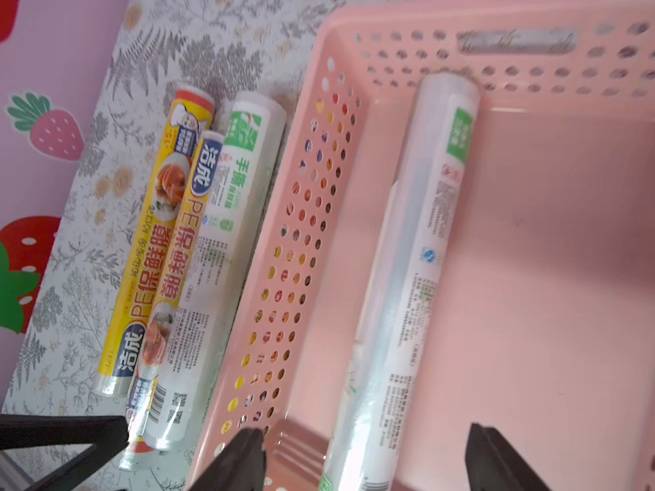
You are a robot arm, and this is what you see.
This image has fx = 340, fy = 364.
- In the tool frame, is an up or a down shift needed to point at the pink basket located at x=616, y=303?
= down
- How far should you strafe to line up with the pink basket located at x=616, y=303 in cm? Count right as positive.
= +15.9
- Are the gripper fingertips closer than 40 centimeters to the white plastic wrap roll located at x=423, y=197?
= yes
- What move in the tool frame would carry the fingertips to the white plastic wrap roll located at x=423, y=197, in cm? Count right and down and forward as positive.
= (+3.9, -2.2, +15.7)
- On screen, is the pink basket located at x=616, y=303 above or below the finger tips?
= above
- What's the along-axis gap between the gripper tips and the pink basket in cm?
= 11.7
